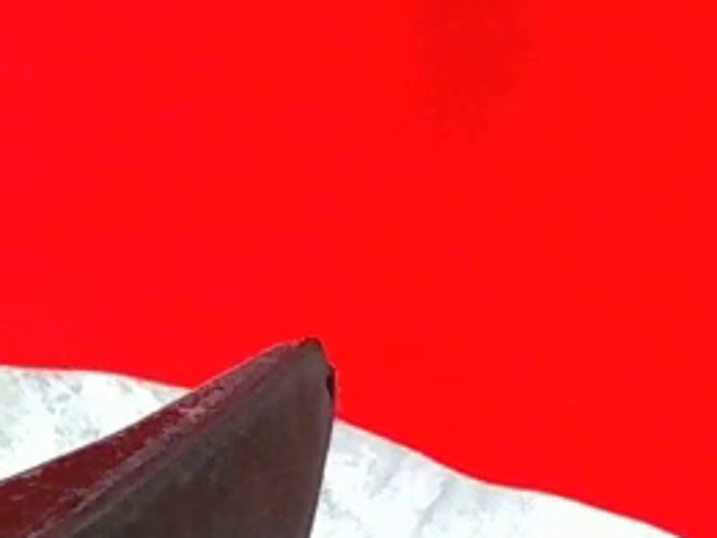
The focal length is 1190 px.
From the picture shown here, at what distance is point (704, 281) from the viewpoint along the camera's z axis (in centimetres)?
27.5

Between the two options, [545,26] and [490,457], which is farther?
[490,457]

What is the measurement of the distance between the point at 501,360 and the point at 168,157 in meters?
0.088

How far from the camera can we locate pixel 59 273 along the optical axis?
287mm

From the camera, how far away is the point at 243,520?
0.127m

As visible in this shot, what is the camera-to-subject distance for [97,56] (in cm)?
27.3

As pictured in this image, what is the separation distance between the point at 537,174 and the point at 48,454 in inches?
5.09

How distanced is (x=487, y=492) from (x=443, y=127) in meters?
0.091

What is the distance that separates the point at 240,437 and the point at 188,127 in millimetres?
159

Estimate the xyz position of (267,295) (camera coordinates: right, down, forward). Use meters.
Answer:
(-0.019, 0.006, 0.285)

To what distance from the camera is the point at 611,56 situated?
0.868ft

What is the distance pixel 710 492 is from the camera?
28.9cm

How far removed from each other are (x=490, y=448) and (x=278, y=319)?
2.31 inches

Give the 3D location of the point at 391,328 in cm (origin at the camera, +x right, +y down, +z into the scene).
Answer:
(0.9, 1.4, 28.5)

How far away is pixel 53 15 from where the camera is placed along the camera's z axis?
272mm

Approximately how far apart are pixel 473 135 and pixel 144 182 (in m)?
0.073

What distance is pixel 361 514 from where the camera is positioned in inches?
11.70

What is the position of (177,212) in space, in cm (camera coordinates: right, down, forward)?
(-3.8, -1.3, 28.1)

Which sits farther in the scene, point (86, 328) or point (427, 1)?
point (86, 328)

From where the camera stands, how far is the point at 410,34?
26.8cm
